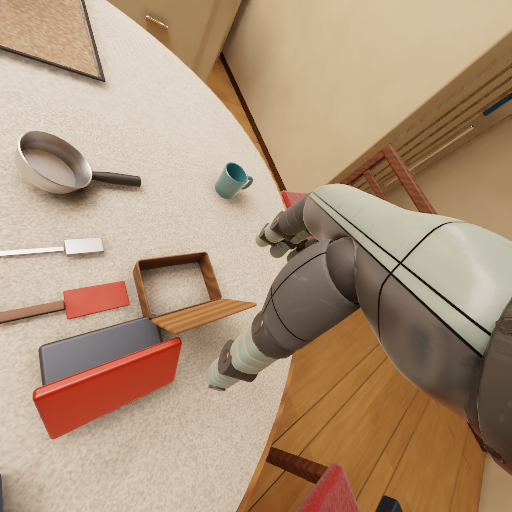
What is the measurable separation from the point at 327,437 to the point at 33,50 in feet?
6.35

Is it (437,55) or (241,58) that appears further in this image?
(241,58)

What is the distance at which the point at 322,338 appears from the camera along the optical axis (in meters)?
1.62

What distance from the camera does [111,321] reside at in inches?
13.61

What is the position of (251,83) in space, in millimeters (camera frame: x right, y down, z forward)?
(-46, -1748, 2240)

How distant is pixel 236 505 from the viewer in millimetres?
337

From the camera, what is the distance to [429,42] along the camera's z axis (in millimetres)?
1193

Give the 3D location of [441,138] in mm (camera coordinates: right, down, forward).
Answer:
(1424, -902, 1697)

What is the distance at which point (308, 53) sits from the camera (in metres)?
1.73

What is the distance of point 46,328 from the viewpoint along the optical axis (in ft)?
0.99

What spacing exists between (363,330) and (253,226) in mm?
1785

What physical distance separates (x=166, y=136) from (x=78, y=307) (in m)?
0.46

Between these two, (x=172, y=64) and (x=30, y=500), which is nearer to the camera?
(x=30, y=500)

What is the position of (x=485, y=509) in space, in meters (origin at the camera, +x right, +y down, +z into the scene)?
(1.844, 2.037, 1.776)

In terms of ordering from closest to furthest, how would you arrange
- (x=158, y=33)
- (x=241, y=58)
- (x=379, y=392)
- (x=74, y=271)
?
(x=74, y=271)
(x=158, y=33)
(x=379, y=392)
(x=241, y=58)

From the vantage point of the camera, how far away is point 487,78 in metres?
1.24

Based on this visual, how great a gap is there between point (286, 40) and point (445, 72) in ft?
4.37

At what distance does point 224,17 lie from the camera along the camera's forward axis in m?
1.51

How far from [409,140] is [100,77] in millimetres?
1841

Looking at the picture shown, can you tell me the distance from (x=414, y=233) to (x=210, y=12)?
2126 mm

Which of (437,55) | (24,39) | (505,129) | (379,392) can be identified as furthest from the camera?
(505,129)

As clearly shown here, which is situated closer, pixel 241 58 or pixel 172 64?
pixel 172 64

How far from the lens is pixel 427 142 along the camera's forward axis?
5.620 ft
